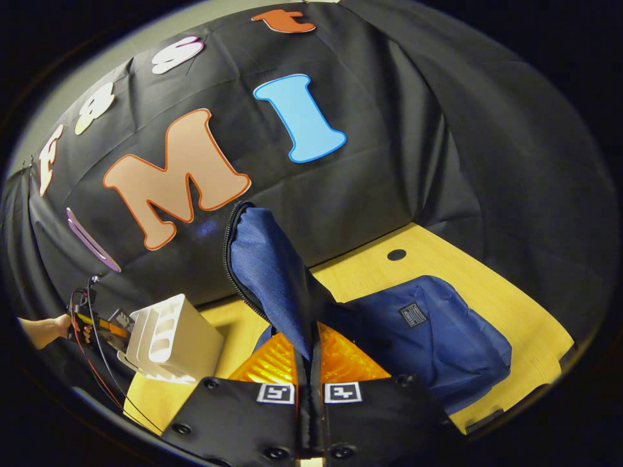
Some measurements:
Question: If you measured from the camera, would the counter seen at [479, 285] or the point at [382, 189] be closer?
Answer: The nearer one is the counter seen at [479, 285].

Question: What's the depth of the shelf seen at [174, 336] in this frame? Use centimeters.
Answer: I'd say 32.1cm.

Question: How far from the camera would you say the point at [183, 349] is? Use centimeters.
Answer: Looks like 32.4cm.

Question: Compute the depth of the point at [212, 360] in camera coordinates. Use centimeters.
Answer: Roughly 38.7cm.

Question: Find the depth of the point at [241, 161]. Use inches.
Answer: I'd say 18.0in.

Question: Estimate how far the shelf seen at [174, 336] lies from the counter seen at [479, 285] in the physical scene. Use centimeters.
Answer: Roughly 66.0cm in a straight line.

